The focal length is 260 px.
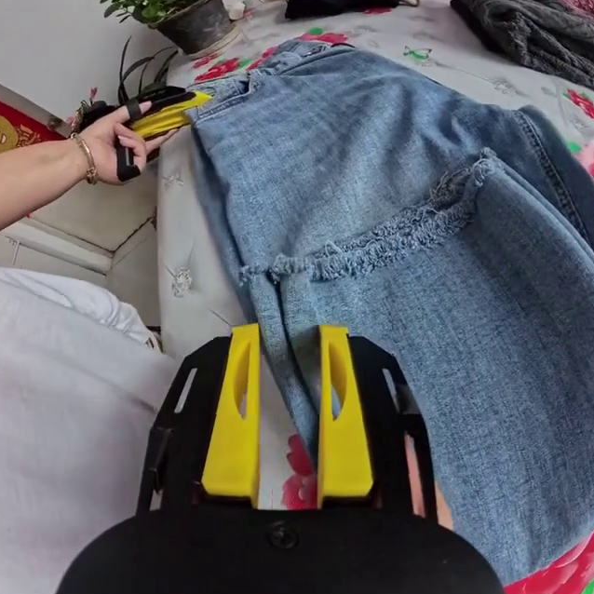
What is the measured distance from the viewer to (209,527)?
0.038m

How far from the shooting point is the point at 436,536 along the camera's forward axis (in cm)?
3.7

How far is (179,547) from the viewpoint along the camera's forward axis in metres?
0.033

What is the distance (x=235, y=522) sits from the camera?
0.040 metres

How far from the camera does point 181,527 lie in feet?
0.122

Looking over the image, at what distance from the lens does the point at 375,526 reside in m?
0.040

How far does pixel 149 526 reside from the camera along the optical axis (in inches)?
1.42

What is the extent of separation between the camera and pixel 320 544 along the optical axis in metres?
0.037
